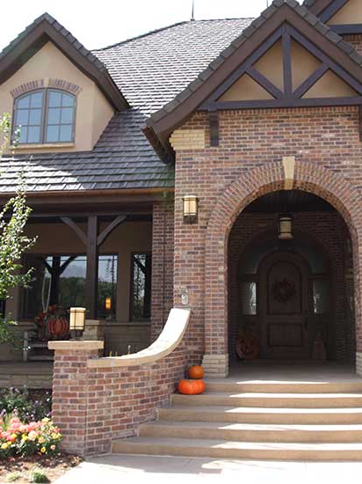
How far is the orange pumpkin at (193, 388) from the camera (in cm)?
728.9
